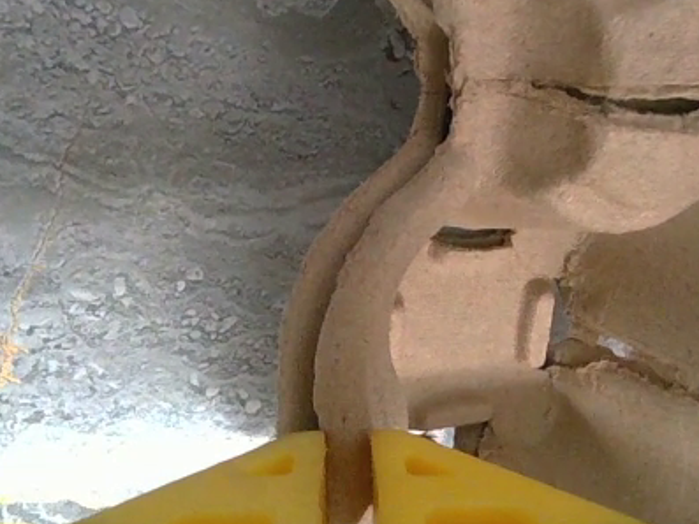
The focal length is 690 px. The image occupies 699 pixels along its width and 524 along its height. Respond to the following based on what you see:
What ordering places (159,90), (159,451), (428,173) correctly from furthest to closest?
1. (159,451)
2. (159,90)
3. (428,173)

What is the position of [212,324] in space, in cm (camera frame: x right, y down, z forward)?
(-2.7, 1.2, 13.5)

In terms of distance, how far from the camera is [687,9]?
0.299 ft

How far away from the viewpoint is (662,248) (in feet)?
0.447

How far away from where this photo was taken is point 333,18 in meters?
0.124

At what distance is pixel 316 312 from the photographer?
95 mm

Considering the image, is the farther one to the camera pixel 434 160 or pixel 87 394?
pixel 87 394

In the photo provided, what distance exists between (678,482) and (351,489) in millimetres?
80

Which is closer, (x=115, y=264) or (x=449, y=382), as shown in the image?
(x=115, y=264)

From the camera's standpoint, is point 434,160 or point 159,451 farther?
point 159,451

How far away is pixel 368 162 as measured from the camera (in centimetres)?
13.6

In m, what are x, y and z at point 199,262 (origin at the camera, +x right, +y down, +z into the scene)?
(-0.028, 0.000, 0.130)

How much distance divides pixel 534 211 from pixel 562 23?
0.094 ft

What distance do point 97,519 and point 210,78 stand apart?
0.250 ft

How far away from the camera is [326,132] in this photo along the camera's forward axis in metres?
0.131

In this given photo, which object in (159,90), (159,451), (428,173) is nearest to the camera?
(428,173)

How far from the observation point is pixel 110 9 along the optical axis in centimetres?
10.9

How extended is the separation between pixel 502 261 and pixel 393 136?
34mm

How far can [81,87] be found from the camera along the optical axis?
112mm

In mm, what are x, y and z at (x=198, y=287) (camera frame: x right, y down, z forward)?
(-29, 5, 132)

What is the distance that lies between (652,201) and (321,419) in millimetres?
57

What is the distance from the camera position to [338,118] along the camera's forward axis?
0.130 m

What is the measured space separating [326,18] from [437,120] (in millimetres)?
38
